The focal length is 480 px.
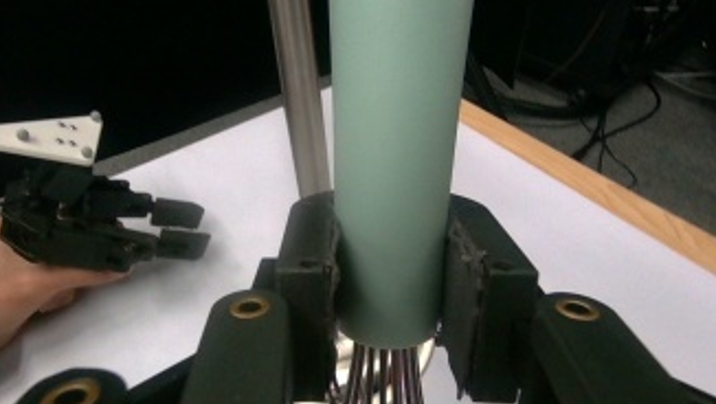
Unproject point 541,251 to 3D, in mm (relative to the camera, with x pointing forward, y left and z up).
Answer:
(399, -151, -41)

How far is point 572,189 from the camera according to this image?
45.0cm

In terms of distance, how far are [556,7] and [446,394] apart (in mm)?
1465

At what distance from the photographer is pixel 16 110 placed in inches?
41.30

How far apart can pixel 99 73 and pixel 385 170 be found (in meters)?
1.246

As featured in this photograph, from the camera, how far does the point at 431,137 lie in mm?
82

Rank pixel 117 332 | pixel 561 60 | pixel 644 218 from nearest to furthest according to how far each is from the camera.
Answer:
pixel 117 332
pixel 644 218
pixel 561 60

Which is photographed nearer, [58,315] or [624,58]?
[58,315]

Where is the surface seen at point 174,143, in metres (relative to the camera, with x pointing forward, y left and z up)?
(1.361, 0.530, 0.168)

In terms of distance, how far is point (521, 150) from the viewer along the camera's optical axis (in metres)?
0.521

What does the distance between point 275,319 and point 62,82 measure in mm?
1247

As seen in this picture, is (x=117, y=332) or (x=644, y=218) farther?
(x=644, y=218)

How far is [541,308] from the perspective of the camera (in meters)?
0.072

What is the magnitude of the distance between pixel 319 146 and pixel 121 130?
1.170 meters

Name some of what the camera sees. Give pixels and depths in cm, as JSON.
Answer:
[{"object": "green handle", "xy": [398, 137], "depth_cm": 8.0}]

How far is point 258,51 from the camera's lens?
1.354 meters

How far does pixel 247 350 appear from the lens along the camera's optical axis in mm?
61

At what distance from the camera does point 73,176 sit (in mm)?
307
